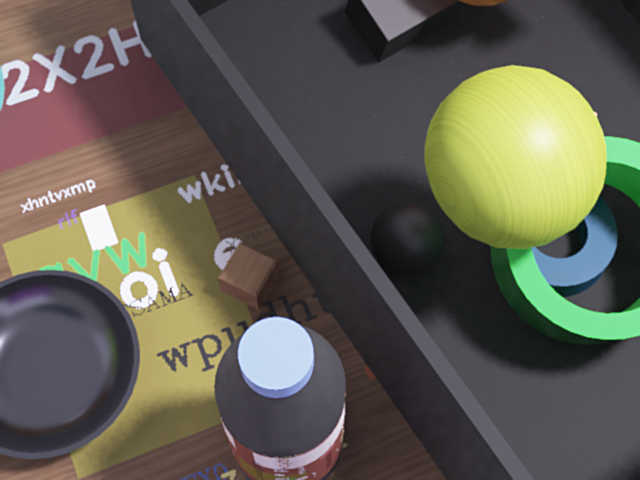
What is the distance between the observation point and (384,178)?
2.219 feet

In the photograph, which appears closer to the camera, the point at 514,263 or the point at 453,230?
the point at 514,263

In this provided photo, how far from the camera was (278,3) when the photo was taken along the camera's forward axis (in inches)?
28.39

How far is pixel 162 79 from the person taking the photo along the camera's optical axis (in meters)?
0.705

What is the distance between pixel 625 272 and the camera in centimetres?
65.4

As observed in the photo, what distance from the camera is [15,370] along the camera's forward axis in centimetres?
63.4

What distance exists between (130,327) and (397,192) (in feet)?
0.547

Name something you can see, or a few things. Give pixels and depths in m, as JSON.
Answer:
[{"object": "bowl", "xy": [62, 362], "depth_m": 0.635}]

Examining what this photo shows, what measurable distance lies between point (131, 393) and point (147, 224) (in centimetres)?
10.6

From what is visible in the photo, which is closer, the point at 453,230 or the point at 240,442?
the point at 240,442

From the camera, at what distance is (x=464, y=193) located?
530 mm

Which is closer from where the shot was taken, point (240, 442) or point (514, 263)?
point (240, 442)

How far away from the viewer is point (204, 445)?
622 millimetres

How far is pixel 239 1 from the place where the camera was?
2.368 ft

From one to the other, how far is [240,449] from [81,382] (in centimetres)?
12.7

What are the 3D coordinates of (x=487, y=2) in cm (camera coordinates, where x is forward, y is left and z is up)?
(64.9, -9.1, 12.8)

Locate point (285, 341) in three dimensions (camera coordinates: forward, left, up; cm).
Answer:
(48.2, 1.4, -4.1)

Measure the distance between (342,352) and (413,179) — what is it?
4.27 inches
